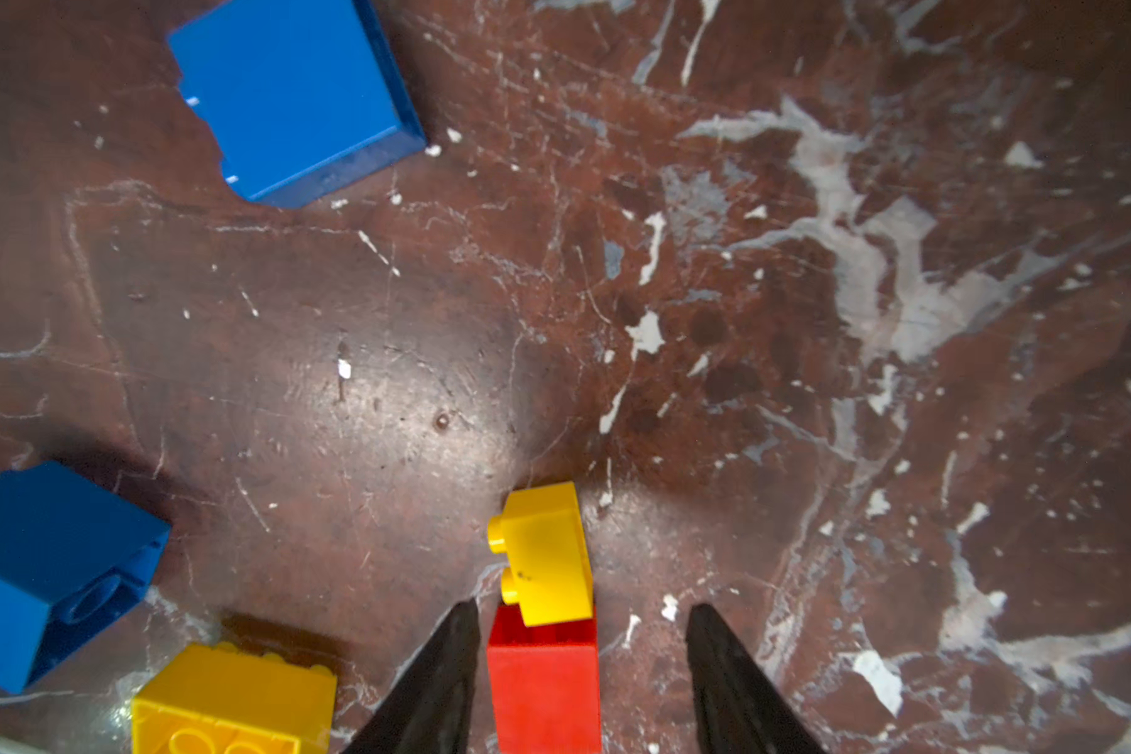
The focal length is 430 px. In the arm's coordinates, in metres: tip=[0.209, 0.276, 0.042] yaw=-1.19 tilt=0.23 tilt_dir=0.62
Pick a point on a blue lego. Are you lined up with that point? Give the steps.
Blue lego: at (75, 543)
Where the gripper would land: (576, 563)
Gap right in the image: about -0.134 m
Gap up in the image: about 0.004 m
Image right, in the arm's axes = (cos(yaw), sin(yaw)) = (cos(-1.19), sin(-1.19)) = (0.372, -0.928)
Image up, in the arm's axes = (-sin(yaw), cos(yaw)) = (0.928, 0.372)
Move = gap right * image right + gap up * image up = -0.134 * (0.372, -0.928) + 0.004 * (0.928, 0.372) = (-0.046, 0.126) m
Target = tip + move = (0.209, 0.276) + (-0.046, 0.126) = (0.163, 0.402) m
Length of the move = sqrt((-0.046)^2 + 0.126^2) = 0.134 m
Lined up (within 0.02 m)? 0.134 >= 0.02, so no
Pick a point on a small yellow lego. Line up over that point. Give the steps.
Small yellow lego: at (536, 532)
Where the gripper would land: (576, 563)
Gap right in the image: about -0.011 m
Gap up in the image: about 0.009 m
Image right, in the arm's axes = (cos(yaw), sin(yaw)) = (cos(-1.19), sin(-1.19)) = (0.372, -0.928)
Image up, in the arm's axes = (-sin(yaw), cos(yaw)) = (0.928, 0.372)
Move = gap right * image right + gap up * image up = -0.011 * (0.372, -0.928) + 0.009 * (0.928, 0.372) = (0.004, 0.014) m
Target = tip + move = (0.209, 0.276) + (0.004, 0.014) = (0.213, 0.290) m
Length of the move = sqrt(0.004^2 + 0.014^2) = 0.015 m
Lined up to begin with (within 0.02 m)? 0.015 < 0.02, so yes
